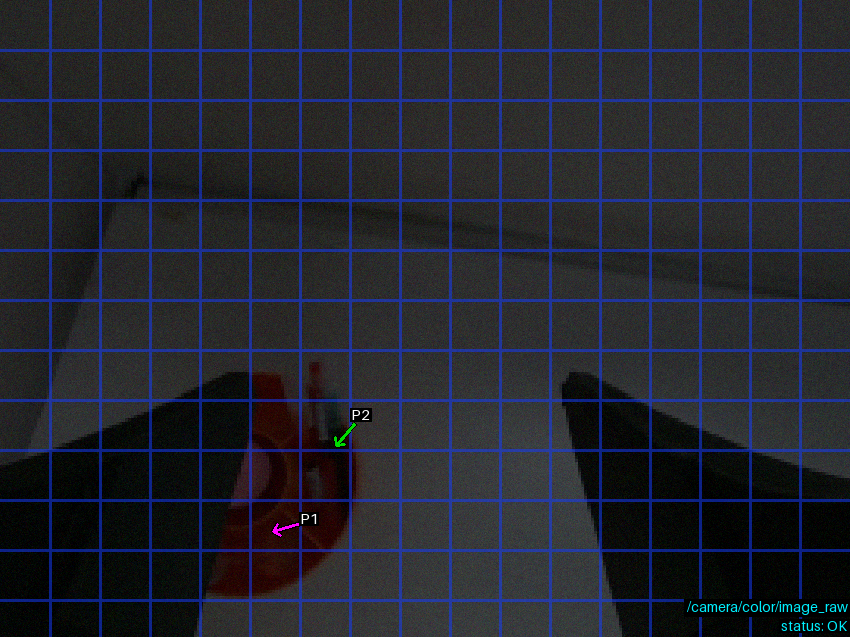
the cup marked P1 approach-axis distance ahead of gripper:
3 cm.
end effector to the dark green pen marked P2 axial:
8 cm.
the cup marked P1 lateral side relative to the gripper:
Left.
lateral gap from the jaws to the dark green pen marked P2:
6 cm to the left.
